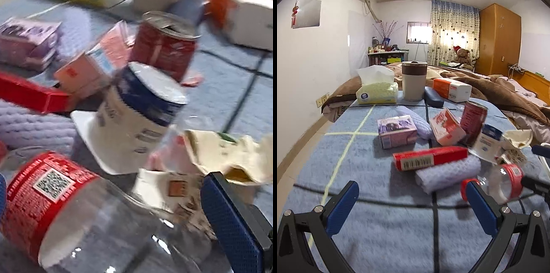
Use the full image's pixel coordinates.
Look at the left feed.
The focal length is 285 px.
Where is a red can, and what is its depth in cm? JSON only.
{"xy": [165, 50], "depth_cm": 20.0}
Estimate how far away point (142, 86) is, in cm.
17.0
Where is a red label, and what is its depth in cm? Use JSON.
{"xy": [34, 203], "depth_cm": 12.2}
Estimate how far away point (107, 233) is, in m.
0.17
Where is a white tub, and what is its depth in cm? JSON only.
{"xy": [140, 119], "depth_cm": 17.5}
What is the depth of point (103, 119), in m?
0.19
